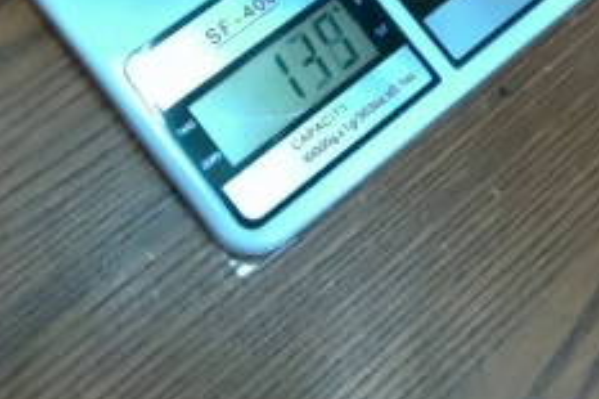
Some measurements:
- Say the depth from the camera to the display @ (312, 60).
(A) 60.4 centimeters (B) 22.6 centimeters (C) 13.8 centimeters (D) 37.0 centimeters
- (B)
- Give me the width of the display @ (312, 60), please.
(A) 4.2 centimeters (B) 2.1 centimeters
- (B)
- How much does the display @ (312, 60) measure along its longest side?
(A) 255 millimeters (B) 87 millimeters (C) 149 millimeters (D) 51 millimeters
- (D)
